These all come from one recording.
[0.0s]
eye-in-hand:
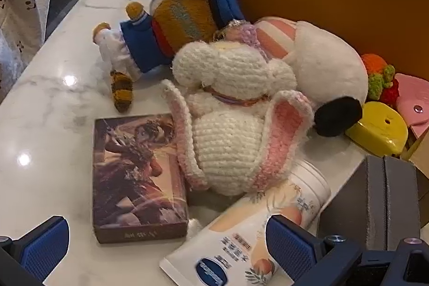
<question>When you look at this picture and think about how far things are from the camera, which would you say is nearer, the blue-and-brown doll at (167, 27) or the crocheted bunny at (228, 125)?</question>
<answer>Of the two, the blue-and-brown doll at (167, 27) and the crocheted bunny at (228, 125), the one nearest the camera is the crocheted bunny.</answer>
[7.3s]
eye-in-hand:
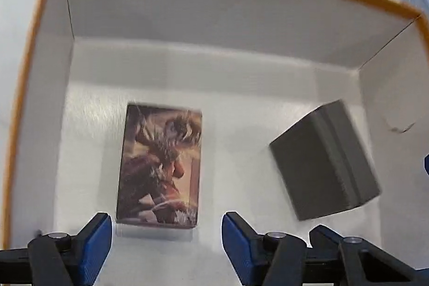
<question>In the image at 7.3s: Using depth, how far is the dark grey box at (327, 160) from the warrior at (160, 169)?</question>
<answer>The vector from the dark grey box at (327, 160) to the warrior at (160, 169) has a length of 0.114 m.</answer>
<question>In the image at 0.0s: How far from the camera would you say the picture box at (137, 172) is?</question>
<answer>From where the picture was taken, the picture box at (137, 172) is about 0.222 m away.</answer>
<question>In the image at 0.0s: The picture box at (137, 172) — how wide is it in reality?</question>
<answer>The width of the picture box at (137, 172) is 0.057 m.</answer>
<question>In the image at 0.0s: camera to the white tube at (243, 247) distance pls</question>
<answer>The estimated depth of the white tube at (243, 247) from the camera is 0.199 m.</answer>
